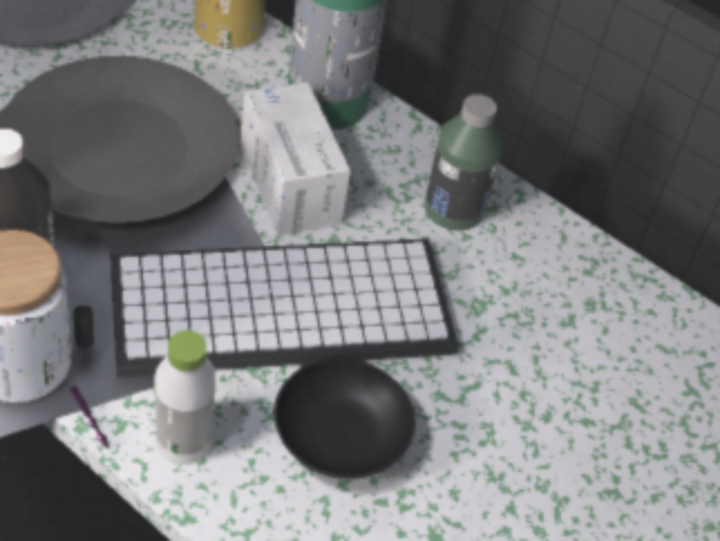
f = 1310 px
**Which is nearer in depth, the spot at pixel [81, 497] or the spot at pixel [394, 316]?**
The spot at pixel [394, 316].

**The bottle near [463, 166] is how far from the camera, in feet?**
Looks like 4.0 feet.

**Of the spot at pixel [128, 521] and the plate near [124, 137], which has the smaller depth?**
The plate near [124, 137] is closer to the camera.

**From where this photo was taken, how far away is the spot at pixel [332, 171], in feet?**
Roughly 3.9 feet.

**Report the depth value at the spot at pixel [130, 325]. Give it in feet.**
3.7 feet from the camera.

